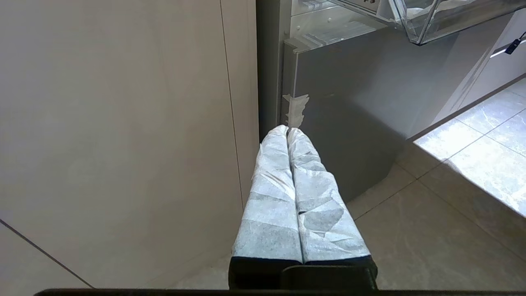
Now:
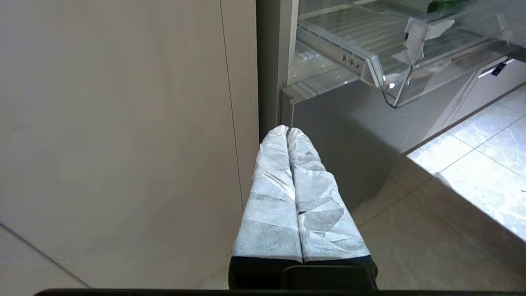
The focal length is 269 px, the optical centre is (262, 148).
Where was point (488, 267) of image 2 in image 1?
[504, 255]
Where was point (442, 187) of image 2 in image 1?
[452, 173]
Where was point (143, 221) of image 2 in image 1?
[129, 195]
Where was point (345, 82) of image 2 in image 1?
[356, 34]
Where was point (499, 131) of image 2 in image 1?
[509, 117]
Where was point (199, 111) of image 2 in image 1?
[190, 61]
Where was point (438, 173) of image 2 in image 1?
[447, 159]
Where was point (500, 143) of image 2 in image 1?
[511, 129]
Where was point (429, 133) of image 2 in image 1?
[436, 118]
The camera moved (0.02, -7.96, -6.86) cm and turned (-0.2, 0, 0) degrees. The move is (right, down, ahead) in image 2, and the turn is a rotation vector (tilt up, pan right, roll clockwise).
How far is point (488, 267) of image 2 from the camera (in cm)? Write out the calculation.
Match in image 1: (504, 255)
Lens distortion: small
With the camera's turn undone = (504, 255) rotated by (0.2, 0, 0) degrees = (504, 254)
Disparity in x = 504 - 488 = 16 px
Pixels from centre = 504 - 262 = 242 px
Depth = (focal length · move right - pixels from centre · move ahead) / disparity = (269 · 0.02 - 242 · (-6.86)) / 16 = (5.38 - (-1660.12)) / 16 = 1665.5 / 16 = 104.1 cm
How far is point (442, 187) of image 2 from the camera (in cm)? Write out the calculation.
Match in image 1: (452, 173)
Lens distortion: small
With the camera's turn undone = (452, 173) rotated by (0.2, 0, 0) degrees = (452, 172)
Disparity in y = 172 - 187 = -15 px
Pixels from centre = 172 - 148 = 24 px
Depth = (focal length · move down - pixels from centre · move ahead) / disparity = (269 · (-7.96) - 24 · (-6.86)) / (-15) = (-2141.24 - (-164.64)) / (-15) = -1976.6 / (-15) = 131.8 cm
